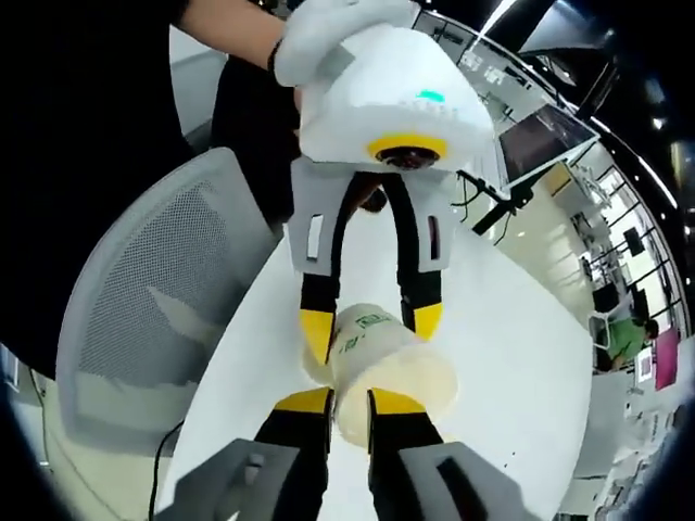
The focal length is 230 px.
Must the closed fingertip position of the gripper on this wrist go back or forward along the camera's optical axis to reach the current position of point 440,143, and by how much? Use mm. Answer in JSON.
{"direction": "back", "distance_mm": 66}

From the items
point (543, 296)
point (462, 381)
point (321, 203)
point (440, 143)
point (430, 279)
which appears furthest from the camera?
point (543, 296)

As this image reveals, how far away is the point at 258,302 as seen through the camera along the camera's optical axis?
0.318 metres

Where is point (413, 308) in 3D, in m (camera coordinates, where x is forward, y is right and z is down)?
(0.145, 0.042, 0.019)

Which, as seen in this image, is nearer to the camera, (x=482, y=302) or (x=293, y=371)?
(x=293, y=371)

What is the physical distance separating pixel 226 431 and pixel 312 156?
336 millimetres

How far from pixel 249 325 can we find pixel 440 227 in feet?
0.920

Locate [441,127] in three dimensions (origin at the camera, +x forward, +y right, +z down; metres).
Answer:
(0.054, 0.028, -0.046)

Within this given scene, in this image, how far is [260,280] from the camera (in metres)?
0.332

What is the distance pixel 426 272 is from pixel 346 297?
225mm

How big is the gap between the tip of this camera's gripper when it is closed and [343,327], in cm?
3.8

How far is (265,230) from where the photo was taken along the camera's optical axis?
36.5 cm

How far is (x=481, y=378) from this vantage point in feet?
1.160

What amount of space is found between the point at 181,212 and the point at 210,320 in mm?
211

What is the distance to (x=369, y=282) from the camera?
37.6 cm

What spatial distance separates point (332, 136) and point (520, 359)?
22.35 inches

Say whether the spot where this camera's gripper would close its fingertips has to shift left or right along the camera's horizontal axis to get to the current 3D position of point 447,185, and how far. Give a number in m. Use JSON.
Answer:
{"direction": "right", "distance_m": 0.047}

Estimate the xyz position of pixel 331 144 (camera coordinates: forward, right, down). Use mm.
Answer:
(73, -6, -49)

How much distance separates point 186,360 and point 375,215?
473 millimetres

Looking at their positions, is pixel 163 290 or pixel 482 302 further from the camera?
pixel 482 302

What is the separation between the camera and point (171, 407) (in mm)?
268

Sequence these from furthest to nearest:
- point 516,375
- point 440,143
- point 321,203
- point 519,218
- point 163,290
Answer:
point 519,218 > point 516,375 > point 163,290 > point 321,203 > point 440,143

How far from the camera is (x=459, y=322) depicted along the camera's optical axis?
0.389m

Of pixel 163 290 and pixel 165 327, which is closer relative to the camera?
pixel 163 290

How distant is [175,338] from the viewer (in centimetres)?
30.0

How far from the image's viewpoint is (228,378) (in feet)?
0.865

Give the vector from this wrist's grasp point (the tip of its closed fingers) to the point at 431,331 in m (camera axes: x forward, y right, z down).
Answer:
(0.025, 0.048, -0.018)
